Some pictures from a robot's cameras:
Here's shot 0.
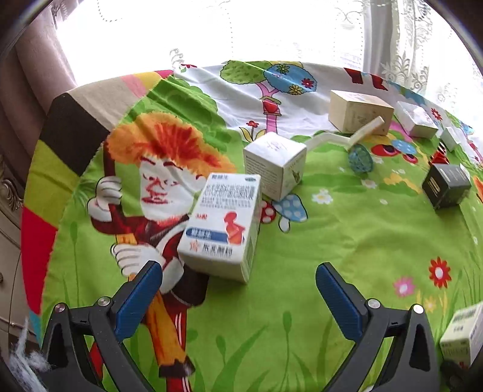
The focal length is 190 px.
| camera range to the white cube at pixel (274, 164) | 13.5 centimetres |
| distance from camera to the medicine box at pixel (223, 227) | 10.9 centimetres |
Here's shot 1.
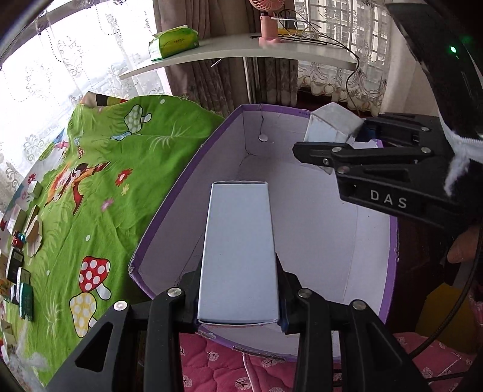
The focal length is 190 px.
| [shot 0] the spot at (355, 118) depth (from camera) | 19.5 centimetres |
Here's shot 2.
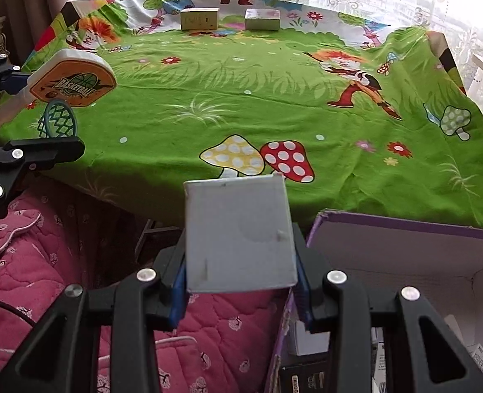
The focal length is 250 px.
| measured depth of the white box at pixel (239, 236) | 9.1 centimetres |
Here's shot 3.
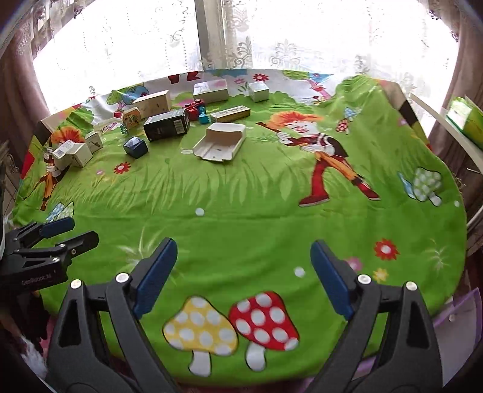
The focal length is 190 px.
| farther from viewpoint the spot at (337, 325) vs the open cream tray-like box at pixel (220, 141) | The open cream tray-like box at pixel (220, 141) |
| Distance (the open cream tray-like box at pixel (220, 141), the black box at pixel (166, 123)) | 11.6 centimetres |
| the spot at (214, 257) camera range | 16.7 centimetres |
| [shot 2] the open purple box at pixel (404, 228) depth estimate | 19.9 centimetres |
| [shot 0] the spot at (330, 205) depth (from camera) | 15.3 centimetres |
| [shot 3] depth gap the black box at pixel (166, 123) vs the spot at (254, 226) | 11.8 centimetres |
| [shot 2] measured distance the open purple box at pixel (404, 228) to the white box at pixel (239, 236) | 18.6 centimetres |
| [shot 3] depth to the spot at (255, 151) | 27.7 centimetres |
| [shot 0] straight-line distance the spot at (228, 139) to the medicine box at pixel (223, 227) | 14.3 centimetres |
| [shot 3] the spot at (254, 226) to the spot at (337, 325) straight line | 12.9 centimetres |
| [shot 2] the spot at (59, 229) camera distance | 27.6 centimetres |
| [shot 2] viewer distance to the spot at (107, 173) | 24.4 centimetres |
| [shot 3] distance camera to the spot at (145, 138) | 34.1 centimetres |
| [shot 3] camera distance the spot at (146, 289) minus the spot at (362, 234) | -10.2 centimetres |
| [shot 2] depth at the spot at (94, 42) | 46.5 centimetres |
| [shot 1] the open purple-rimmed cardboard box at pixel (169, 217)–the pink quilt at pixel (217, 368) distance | 17.8 centimetres |
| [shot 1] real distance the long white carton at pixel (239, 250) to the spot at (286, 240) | 19.3 centimetres |
